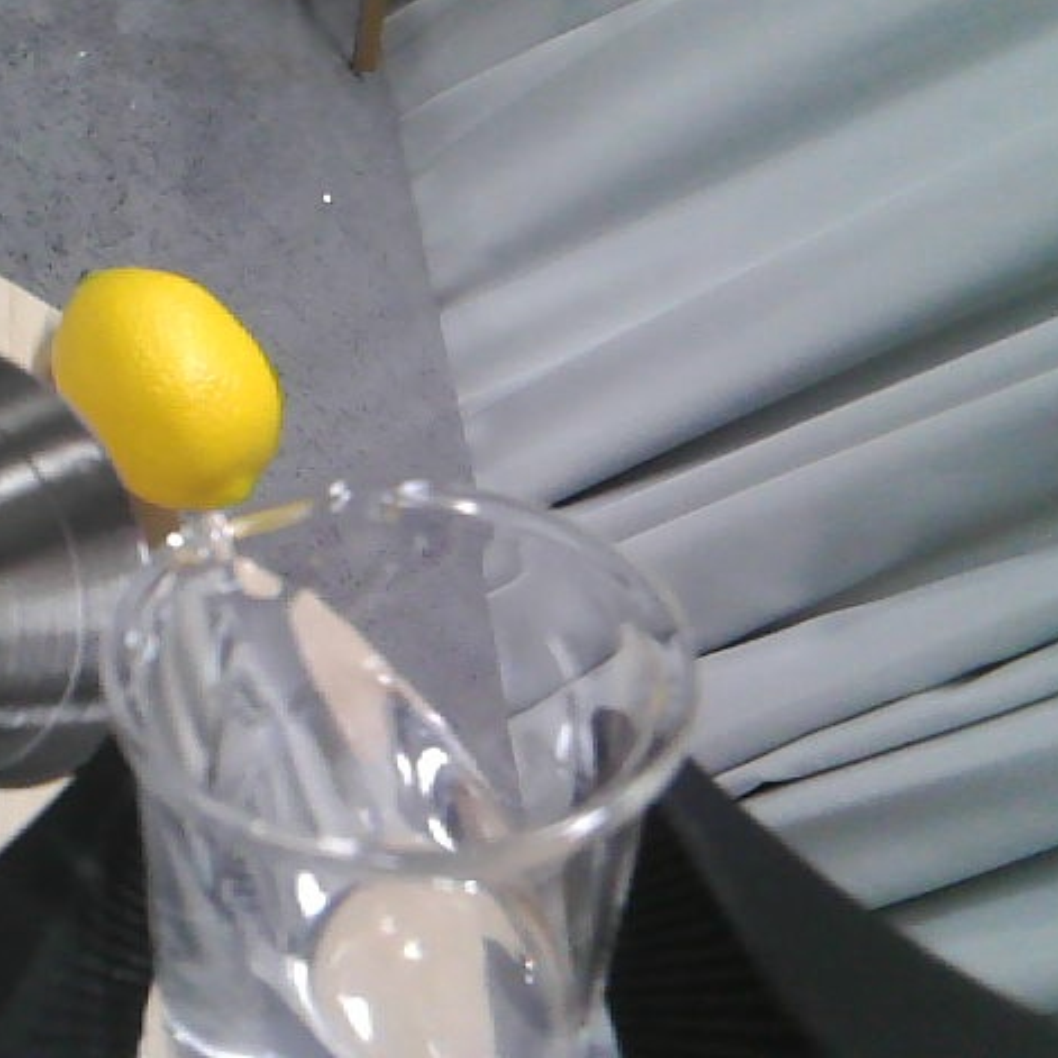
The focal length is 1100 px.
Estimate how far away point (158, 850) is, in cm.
9.6
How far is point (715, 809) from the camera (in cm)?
9.1
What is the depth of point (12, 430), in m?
0.12
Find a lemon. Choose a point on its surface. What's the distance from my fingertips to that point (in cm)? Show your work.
Where the fingertips would meet: at (400, 792), depth ≈ 11.7 cm
Lemon: at (174, 385), depth ≈ 33.1 cm
Forward = object depth - fingertip depth = 33.1 - 11.7 = 21.4 cm
Right of the fingertips ≈ -6.7 cm
Down from the fingertips ≈ -6.5 cm
Distance = sqrt(forward^2 + right^2 + down^2) = sqrt(21.4^2 + (-6.7)^2 + (-6.5)^2) = 23.3 cm
